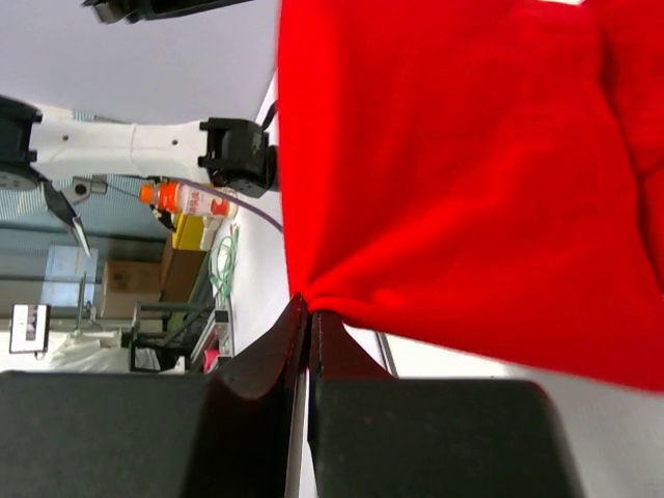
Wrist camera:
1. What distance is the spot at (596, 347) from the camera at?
0.6 feet
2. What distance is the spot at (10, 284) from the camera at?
13.8 feet
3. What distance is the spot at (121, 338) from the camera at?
8.0 feet
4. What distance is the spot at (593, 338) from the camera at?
0.6 feet
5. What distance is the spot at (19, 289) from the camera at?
13.7 feet
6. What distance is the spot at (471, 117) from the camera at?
0.7 feet
